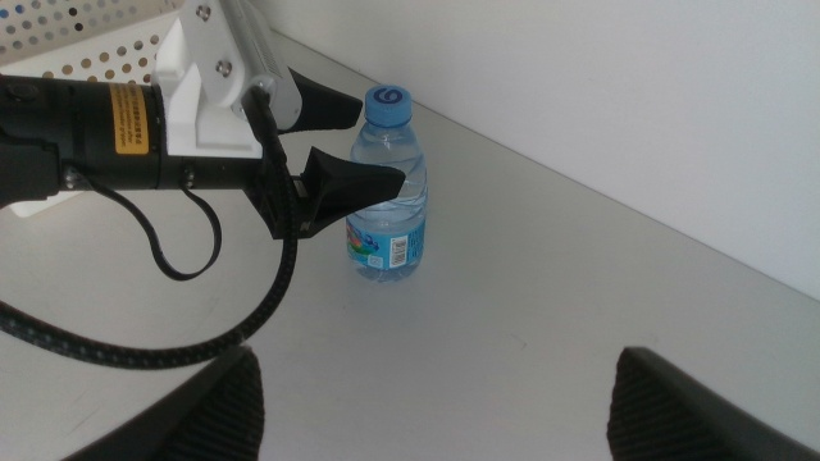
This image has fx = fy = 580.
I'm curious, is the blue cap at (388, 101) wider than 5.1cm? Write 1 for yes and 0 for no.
0

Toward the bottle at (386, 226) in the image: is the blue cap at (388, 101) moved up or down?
down

